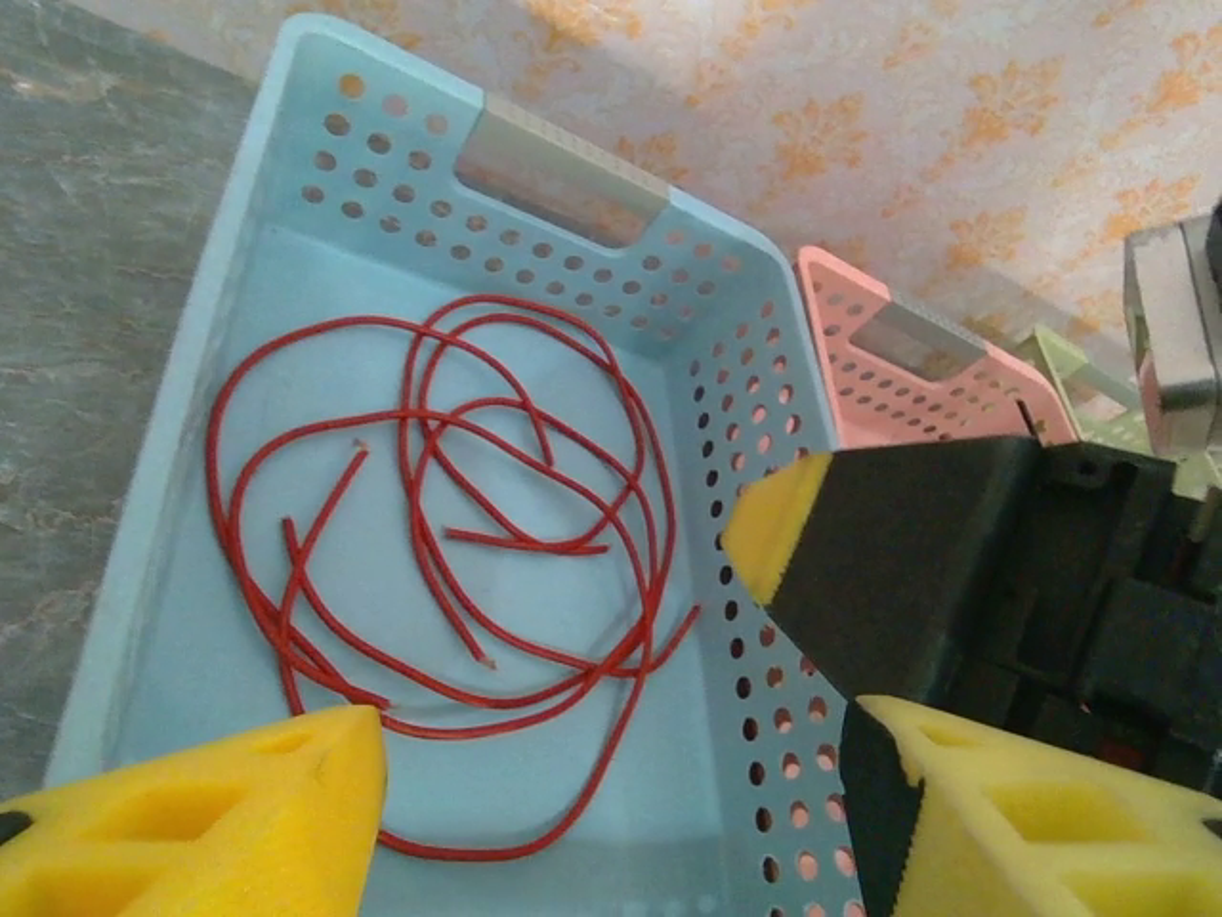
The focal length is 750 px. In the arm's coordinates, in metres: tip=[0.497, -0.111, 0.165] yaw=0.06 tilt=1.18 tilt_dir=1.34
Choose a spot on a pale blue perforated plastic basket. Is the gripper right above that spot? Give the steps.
Pale blue perforated plastic basket: pixel (346, 218)
Going straight down, the gripper lands at: (296, 874)
Error right in the image ≈ -0.038 m (as if seen from straight overhead; perspective puts the point's pixel right of the landing spot)
Error up in the image ≈ 0.216 m
Image right, in the arm's axes = (cos(yaw), sin(yaw)) = (cos(0.06), sin(0.06)) = (0.998, 0.060)
Image up, in the arm's axes = (-sin(yaw), cos(yaw)) = (-0.060, 0.998)
Move = error right × image right + error up × image up = -0.038 × (0.998, 0.060) + 0.216 × (-0.060, 0.998) = (-0.051, 0.213) m
Goal = tip + move = (0.497, -0.111) + (-0.051, 0.213) = (0.446, 0.102) m
Distance to move = √((-0.051)² + 0.213²) = 0.219 m
Lined up (within 0.02 m)? 0.219 ≥ 0.02, so no
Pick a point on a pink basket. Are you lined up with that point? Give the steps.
Pink basket: pixel (909, 377)
Going straight down, the gripper lands at: (296, 874)
Error right in the image ≈ 0.259 m
Error up in the image ≈ 0.257 m
Image right, in the arm's axes = (cos(yaw), sin(yaw)) = (cos(0.06), sin(0.06)) = (0.998, 0.060)
Image up, in the arm's axes = (-sin(yaw), cos(yaw)) = (-0.060, 0.998)
Move = error right × image right + error up × image up = 0.259 × (0.998, 0.060) + 0.257 × (-0.060, 0.998) = (0.243, 0.272) m
Goal = tip + move = (0.497, -0.111) + (0.243, 0.272) = (0.740, 0.161) m
Distance to move = √(0.243² + 0.272²) = 0.365 m
Lined up (within 0.02 m)? 0.365 ≥ 0.02, so no
